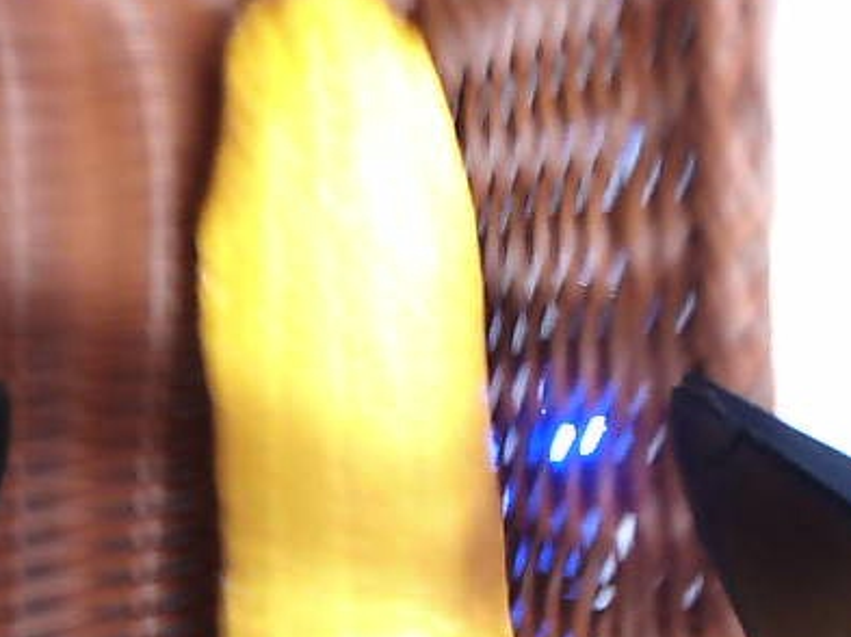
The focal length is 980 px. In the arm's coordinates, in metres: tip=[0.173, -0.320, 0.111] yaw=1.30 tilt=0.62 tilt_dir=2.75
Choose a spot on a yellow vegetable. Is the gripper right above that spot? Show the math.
Yellow vegetable: at (349, 408)
Where the gripper would land: (319, 432)
Error right in the image ≈ 0.006 m
Error up in the image ≈ 0.004 m
Image right, in the arm's axes = (cos(yaw), sin(yaw)) = (cos(1.30), sin(1.30)) = (0.267, 0.964)
Image up, in the arm's axes = (-sin(yaw), cos(yaw)) = (-0.964, 0.267)
Move = error right × image right + error up × image up = 0.006 × (0.267, 0.964) + 0.004 × (-0.964, 0.267) = (-0.002, 0.007) m
Goal = tip + move = (0.173, -0.320) + (-0.002, 0.007) = (0.171, -0.313) m
Length of the move = √((-0.002)² + 0.007²) = 0.007 m
Lined up (within 0.02 m)? 0.007 < 0.02, so yes
